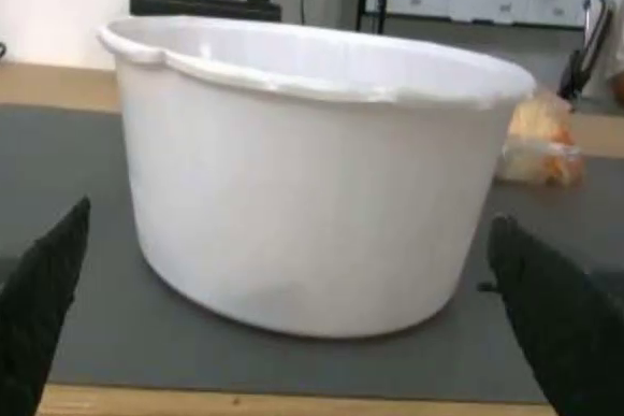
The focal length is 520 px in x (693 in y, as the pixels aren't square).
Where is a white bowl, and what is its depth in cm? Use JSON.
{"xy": [313, 165], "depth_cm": 20.8}
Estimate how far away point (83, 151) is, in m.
0.450
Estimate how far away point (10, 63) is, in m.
0.767
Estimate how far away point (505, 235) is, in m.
0.119
